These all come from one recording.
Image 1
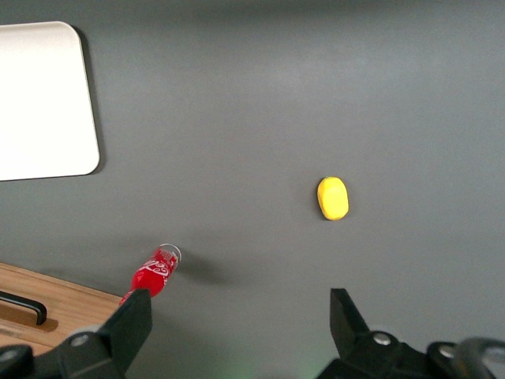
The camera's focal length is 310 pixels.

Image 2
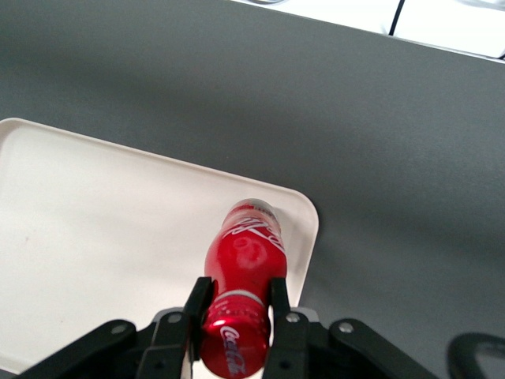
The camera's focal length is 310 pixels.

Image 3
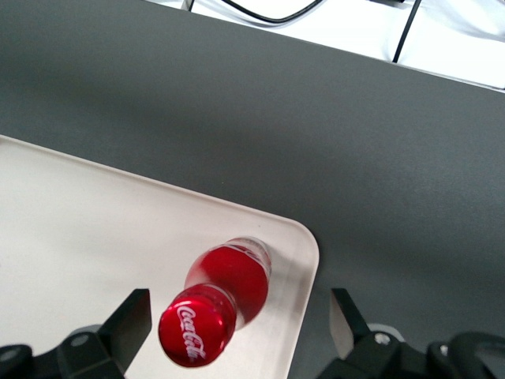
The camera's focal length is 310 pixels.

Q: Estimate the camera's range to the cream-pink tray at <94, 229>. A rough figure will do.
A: 31 centimetres.
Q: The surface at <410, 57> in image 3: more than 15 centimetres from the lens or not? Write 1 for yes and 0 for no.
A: 1
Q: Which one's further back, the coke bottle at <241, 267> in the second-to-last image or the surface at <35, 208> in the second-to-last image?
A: The surface at <35, 208> in the second-to-last image.
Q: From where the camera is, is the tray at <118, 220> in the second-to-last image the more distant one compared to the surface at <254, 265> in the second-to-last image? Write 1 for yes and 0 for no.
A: 1
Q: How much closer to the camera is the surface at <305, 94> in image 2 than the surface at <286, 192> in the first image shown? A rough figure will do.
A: 26 centimetres.
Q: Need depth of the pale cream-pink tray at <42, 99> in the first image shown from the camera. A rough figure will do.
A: 55 centimetres.
